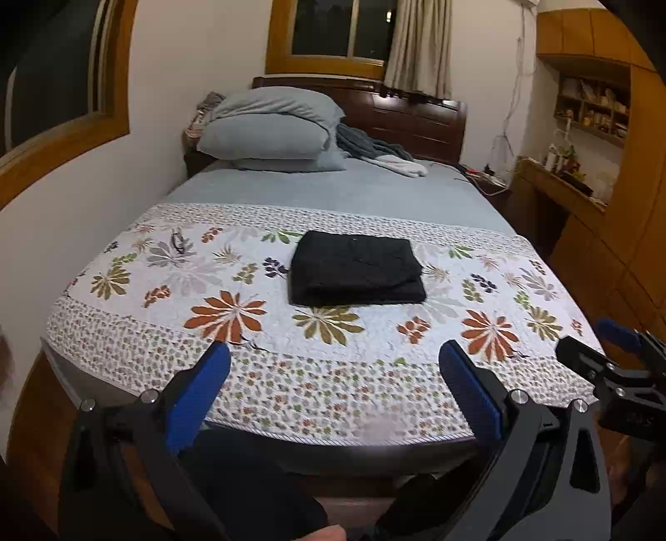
[request] whether the smooth pale blue-grey sheet at [333, 187] is farther from the viewer than the quilted white bedspread at [333, 375]
True or false?
[reply] true
[request] whether the bed at [375, 447] is farther from the viewer than the dark polished wooden headboard at [421, 121]
True or false?
[reply] false
[request] whether the pants at [357, 269] is farther from the viewer than the point at [441, 156]
True or false?
[reply] false
[request] whether the point at [287, 331] is farther from the viewer than the point at [374, 172]
True or false?
[reply] false
[request] whether the point at [352, 124] is farther from the viewer than the point at [434, 188]
True or false?
[reply] true
